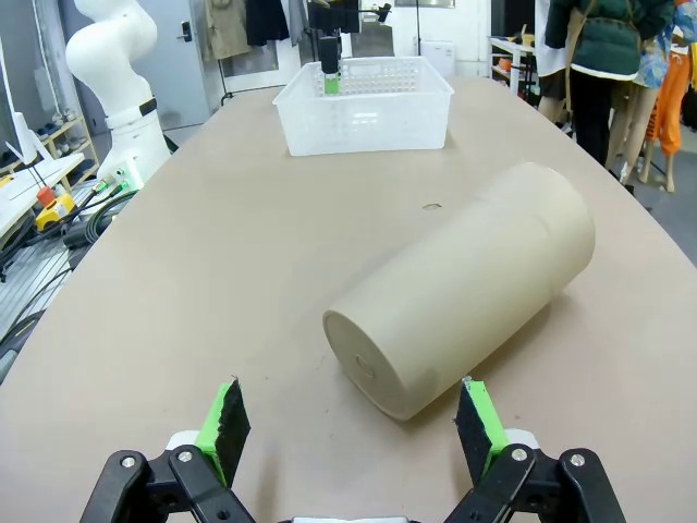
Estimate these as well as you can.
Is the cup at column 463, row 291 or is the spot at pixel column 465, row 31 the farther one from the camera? the spot at pixel column 465, row 31
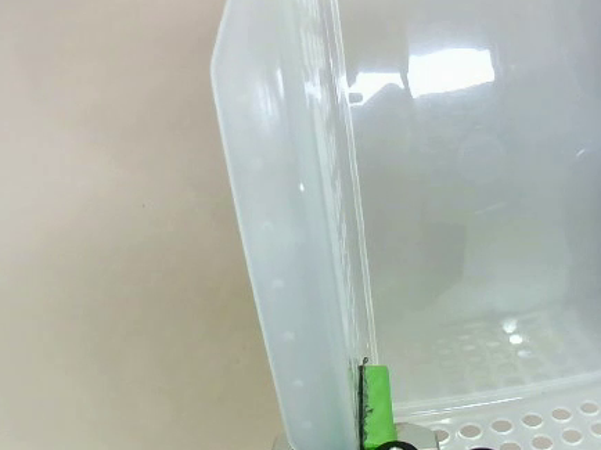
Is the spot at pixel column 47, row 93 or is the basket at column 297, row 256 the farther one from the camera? the spot at pixel column 47, row 93
